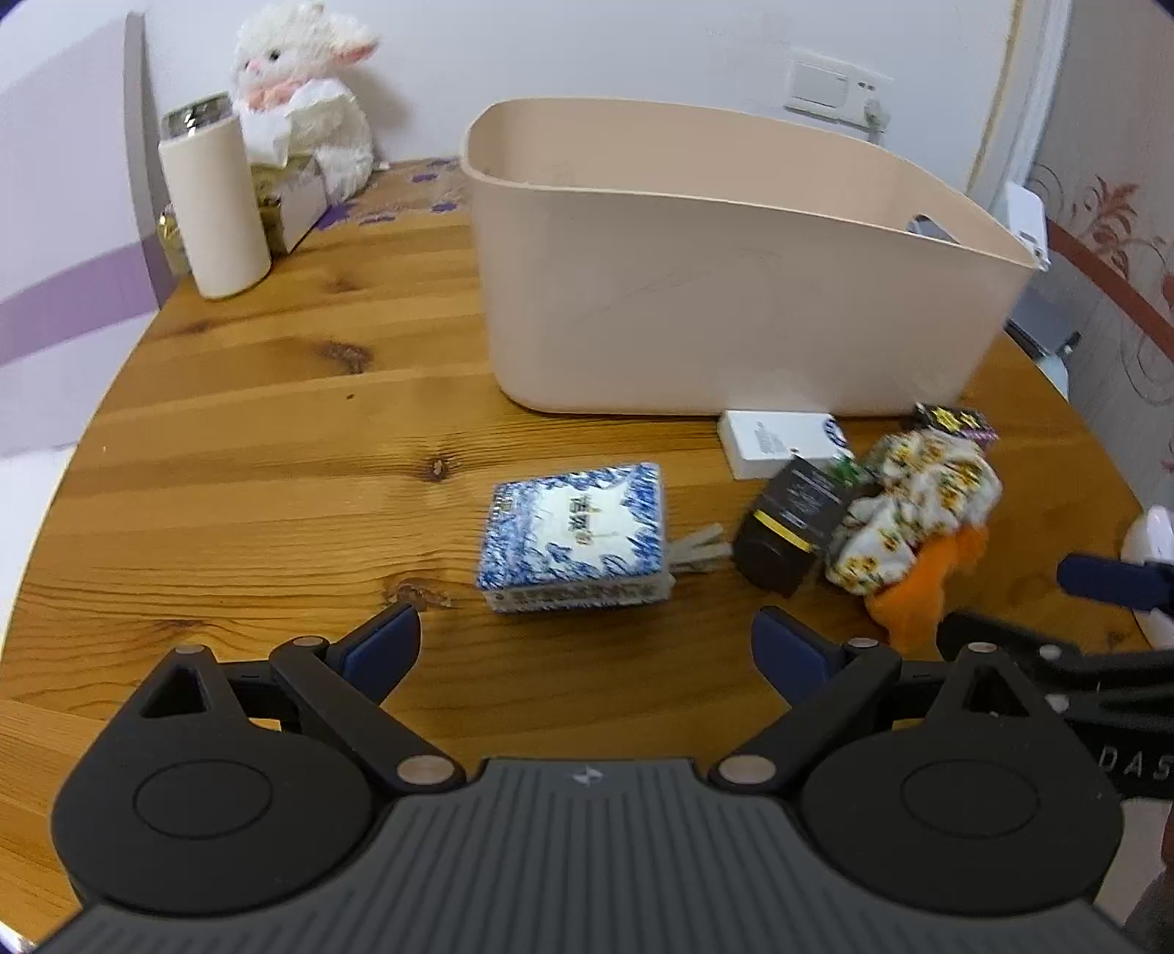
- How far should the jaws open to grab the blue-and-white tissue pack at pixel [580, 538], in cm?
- Close to 6.3 cm.
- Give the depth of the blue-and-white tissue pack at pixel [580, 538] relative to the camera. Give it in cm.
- 17.9 cm, roughly.
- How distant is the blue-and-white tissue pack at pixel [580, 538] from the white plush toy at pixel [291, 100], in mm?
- ~486 mm
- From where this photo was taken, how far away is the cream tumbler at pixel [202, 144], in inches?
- About 9.5 in.
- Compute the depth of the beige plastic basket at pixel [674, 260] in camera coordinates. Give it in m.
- The depth is 0.185 m.
